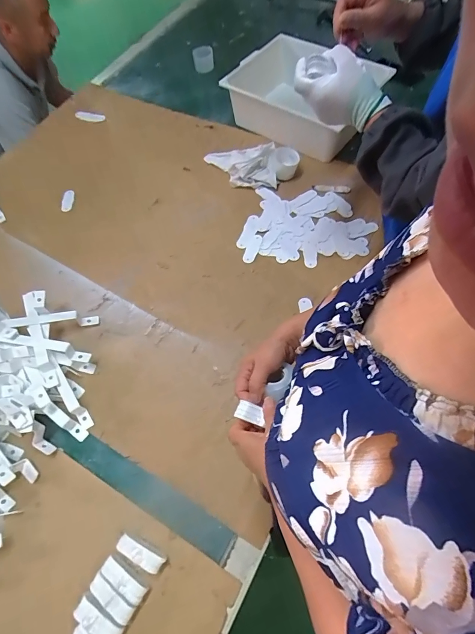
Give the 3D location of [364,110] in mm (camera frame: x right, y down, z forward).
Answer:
(186, -302, 501)

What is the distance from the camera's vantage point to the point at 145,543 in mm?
546

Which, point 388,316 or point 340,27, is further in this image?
point 340,27

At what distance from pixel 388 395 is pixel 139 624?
57.3cm

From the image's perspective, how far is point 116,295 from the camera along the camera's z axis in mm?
772

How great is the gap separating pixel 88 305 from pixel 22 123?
2.996 feet

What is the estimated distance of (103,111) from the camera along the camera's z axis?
111.6cm

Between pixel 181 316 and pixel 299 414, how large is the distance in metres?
0.490

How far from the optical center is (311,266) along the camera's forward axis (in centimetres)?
76.1

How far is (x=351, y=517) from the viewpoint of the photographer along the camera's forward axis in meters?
0.192

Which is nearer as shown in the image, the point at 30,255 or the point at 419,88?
the point at 30,255

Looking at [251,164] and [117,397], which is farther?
[251,164]

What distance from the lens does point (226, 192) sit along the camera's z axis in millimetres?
880

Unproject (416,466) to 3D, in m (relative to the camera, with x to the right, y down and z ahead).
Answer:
(0.085, 0.071, 0.163)

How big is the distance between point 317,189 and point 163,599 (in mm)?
882

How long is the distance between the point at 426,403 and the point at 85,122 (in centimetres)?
126.0

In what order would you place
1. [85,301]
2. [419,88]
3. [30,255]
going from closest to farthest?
[85,301], [30,255], [419,88]

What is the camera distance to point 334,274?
744 millimetres

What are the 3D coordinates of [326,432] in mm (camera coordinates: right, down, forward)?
(60, 77, 229)

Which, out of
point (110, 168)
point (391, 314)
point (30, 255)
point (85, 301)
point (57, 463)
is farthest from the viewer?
point (110, 168)

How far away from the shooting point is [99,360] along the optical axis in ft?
2.297

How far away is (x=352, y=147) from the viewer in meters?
0.933

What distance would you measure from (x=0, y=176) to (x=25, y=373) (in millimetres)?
839
